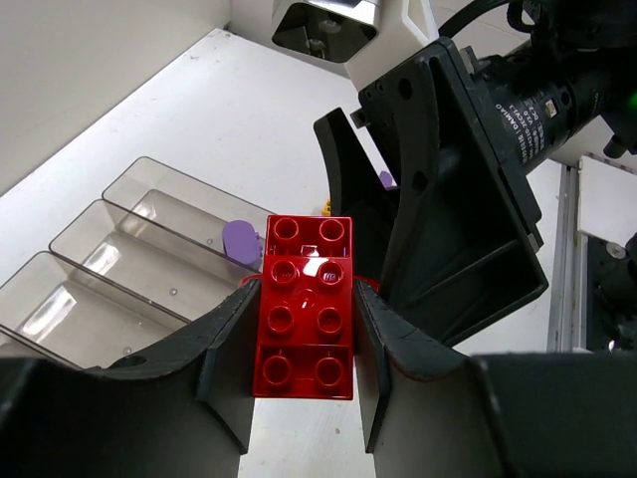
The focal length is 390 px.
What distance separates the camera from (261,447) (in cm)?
37.5

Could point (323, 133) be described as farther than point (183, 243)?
No

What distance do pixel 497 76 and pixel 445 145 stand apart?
60 mm

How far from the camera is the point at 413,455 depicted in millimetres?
61

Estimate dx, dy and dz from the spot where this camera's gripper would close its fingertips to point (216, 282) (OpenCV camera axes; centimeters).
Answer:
(-11.9, 2.9, 31.4)

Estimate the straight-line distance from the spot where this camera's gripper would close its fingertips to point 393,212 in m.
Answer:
0.078

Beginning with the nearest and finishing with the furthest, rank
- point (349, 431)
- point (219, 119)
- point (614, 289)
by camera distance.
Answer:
1. point (349, 431)
2. point (614, 289)
3. point (219, 119)

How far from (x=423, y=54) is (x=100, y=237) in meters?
0.449

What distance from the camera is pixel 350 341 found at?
4.87 inches

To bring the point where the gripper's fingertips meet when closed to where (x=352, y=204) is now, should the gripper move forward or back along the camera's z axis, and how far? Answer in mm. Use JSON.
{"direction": "forward", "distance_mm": 48}

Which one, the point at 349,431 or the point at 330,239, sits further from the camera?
the point at 349,431

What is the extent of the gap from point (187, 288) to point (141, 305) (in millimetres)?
53

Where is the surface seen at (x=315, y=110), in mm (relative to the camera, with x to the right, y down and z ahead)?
(-11, -230, 667)

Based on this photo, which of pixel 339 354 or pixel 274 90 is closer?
pixel 339 354

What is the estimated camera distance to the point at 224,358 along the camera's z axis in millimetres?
91

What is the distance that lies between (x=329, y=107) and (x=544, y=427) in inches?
27.33

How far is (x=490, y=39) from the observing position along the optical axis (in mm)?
640

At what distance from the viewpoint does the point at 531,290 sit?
151 mm

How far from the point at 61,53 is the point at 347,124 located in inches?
18.93

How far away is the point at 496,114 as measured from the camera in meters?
0.143

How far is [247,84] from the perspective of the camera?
0.676 metres

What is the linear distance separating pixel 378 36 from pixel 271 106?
52.4 centimetres

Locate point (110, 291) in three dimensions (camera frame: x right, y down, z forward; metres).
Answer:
(-0.219, 0.049, 0.402)

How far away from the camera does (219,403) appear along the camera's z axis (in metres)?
0.086

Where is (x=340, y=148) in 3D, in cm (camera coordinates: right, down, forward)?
(1.0, -4.7, 19.3)

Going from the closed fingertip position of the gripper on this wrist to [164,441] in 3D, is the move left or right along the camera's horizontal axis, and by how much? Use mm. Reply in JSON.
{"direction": "left", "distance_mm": 19}

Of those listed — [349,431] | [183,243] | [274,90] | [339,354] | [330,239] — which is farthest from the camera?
[274,90]
